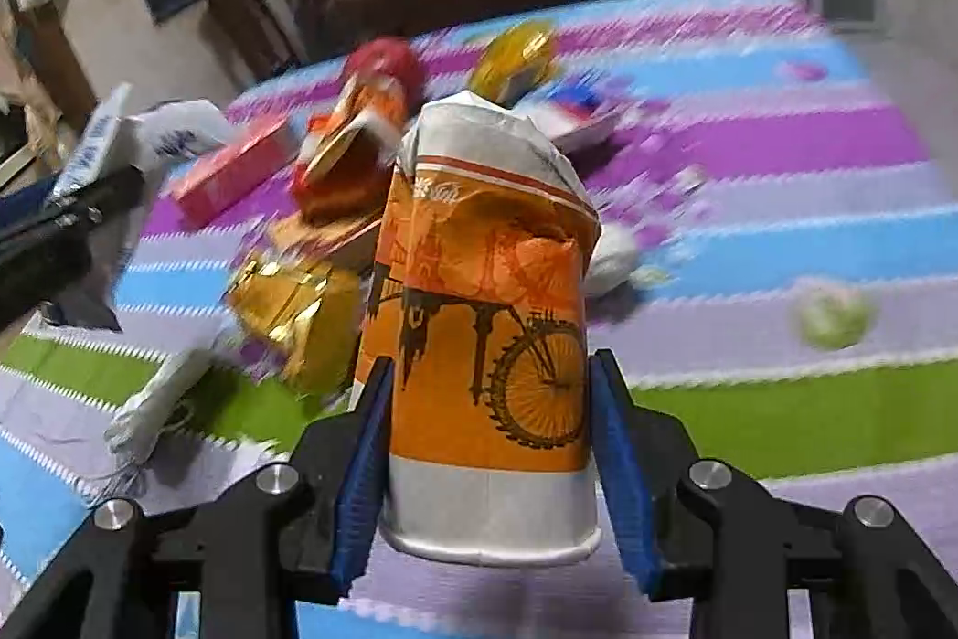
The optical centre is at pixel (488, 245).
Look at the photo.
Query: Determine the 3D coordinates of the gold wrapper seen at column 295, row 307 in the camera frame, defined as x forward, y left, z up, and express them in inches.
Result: (10.5, 4.0, -1.4)
